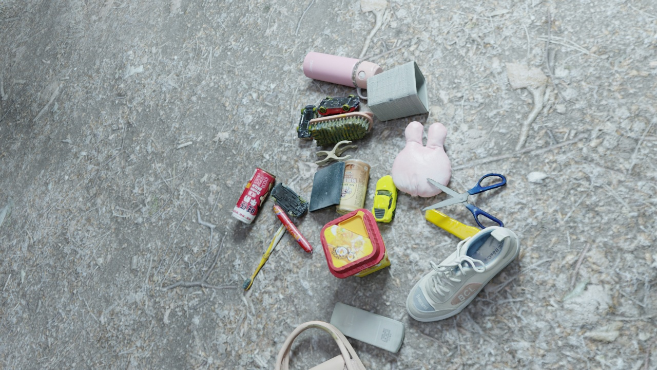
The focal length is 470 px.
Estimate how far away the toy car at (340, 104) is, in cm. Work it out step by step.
Edges: (315, 108), (359, 101)
True span parallel to the image plane ~ 10.6 cm
Span in the image = sqrt((359 - 315)**2 + (108 - 101)**2) = 45 px
Depth = focal length * true span / span in the image = 470 * 10.6 / 45 = 110.7 cm
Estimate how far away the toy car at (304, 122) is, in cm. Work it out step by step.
Edges: (309, 104), (304, 139)
True span parallel to the image plane ~ 8.5 cm
Span in the image = sqrt((309 - 304)**2 + (139 - 104)**2) = 35 px
Depth = focal length * true span / span in the image = 470 * 8.5 / 35 = 114.1 cm
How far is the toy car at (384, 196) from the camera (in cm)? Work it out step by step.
Edges: (389, 175), (382, 222)
True span parallel to the image plane ~ 10.1 cm
Span in the image = sqrt((389 - 382)**2 + (222 - 175)**2) = 48 px
Depth = focal length * true span / span in the image = 470 * 10.1 / 48 = 98.9 cm
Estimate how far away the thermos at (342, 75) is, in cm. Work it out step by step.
Edges: (304, 57), (367, 82)
True span parallel to the image plane ~ 16.2 cm
Span in the image = sqrt((367 - 304)**2 + (82 - 57)**2) = 68 px
Depth = focal length * true span / span in the image = 470 * 16.2 / 68 = 112.0 cm
